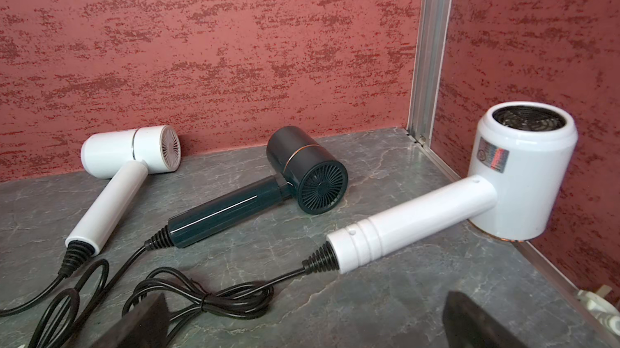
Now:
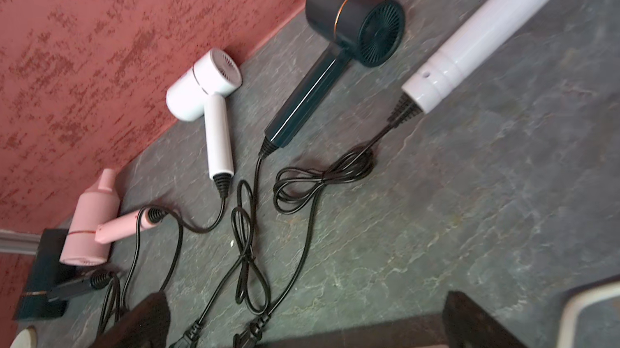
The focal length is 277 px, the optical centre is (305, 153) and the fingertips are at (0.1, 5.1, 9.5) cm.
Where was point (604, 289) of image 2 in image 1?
out of view
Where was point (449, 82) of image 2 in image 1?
[370, 251]
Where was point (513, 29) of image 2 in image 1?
[429, 231]
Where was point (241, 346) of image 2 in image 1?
out of view
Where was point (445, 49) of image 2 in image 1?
[373, 219]
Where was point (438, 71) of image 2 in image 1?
[363, 234]
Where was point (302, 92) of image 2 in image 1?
[229, 201]
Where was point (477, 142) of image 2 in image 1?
[380, 329]
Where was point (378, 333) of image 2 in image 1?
out of view
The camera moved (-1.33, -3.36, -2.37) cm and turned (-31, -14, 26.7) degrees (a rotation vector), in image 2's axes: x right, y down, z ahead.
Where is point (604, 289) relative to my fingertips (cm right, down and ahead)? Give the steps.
Match in image 1: out of view, so can't triangulate
Depth ≈ 17.1 cm
Right of the camera ≈ 18.6 cm
Down from the camera ≈ 7.8 cm
Offset = (right, down, depth) − fingertips = (18.6, 7.8, 17.1) − (0.1, 5.1, 9.5) = (18.5, 2.7, 7.6) cm
Would the fingertips close on that exact spot? no
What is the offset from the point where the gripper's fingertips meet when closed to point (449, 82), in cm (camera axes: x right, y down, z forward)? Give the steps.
Match in image 1: (370, 251)
Lens distortion: small, but non-square pixels can throw off triangulation
Depth ≈ 23.1 cm
Right of the camera ≈ 12.0 cm
Down from the camera ≈ -5.6 cm
Offset = (right, down, depth) − fingertips = (12.0, -5.6, 23.1) − (0.1, 5.1, 9.5) = (11.9, -10.7, 13.6) cm
Would the fingertips close on that exact spot? no
